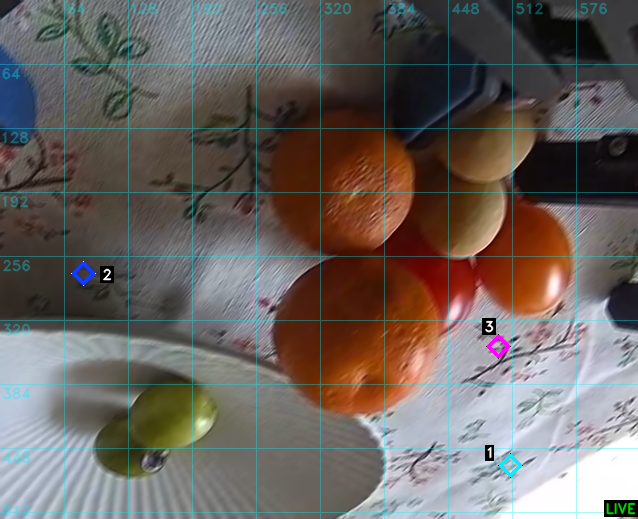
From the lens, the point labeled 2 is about 7.4 in away.
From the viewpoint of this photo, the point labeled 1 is 12.6 in away.
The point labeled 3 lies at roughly 9.1 in from the camera.
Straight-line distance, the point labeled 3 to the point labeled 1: 5.0 in.
